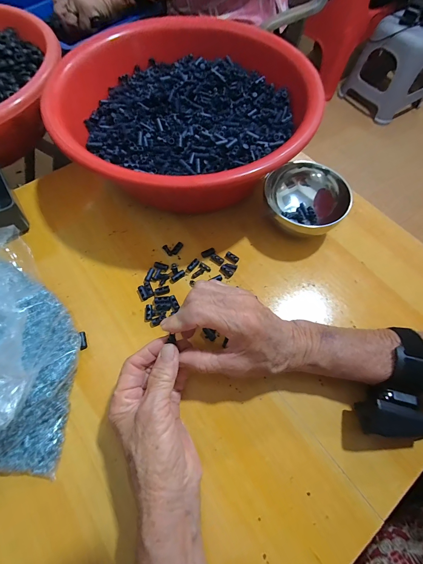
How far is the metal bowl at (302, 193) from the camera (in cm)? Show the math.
Edges: (264, 197), (352, 197)
Physical size ≈ 12.0 cm
Apparent size = 352 - 264 = 88 px
Focal length ≈ 270 px
Depth = focal length × physical size / apparent size = 270 × 12.0 / 88 = 36.8 cm
